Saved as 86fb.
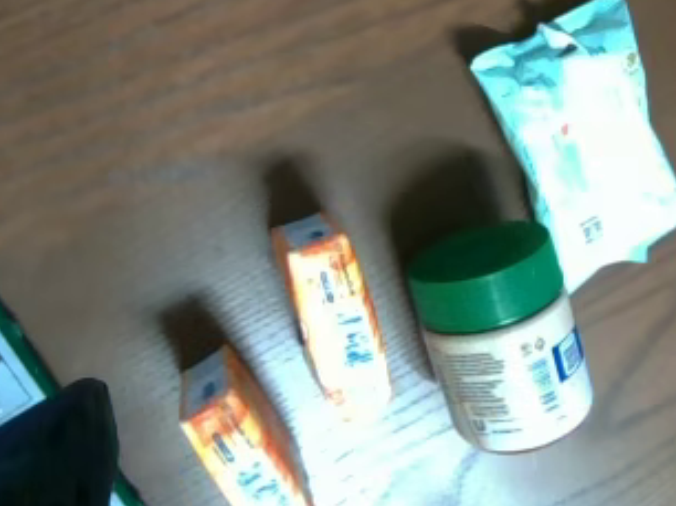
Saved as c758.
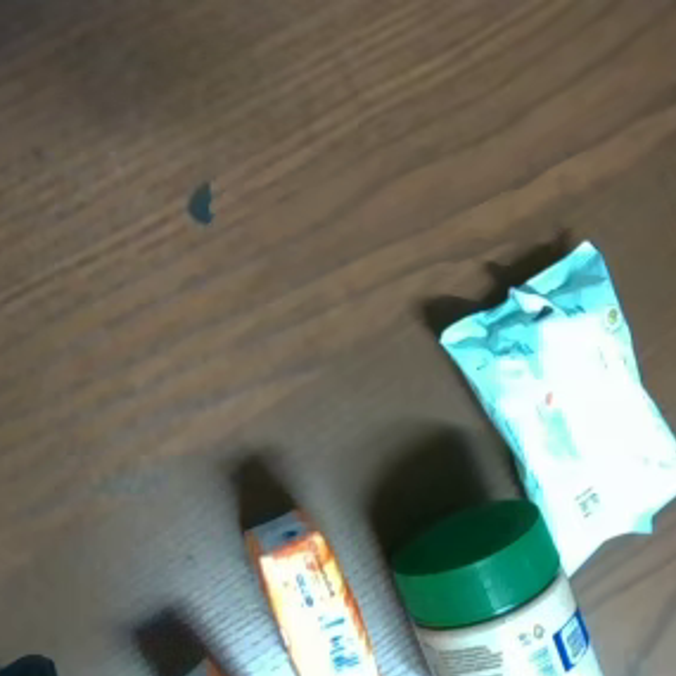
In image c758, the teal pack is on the right.
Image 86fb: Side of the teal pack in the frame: right.
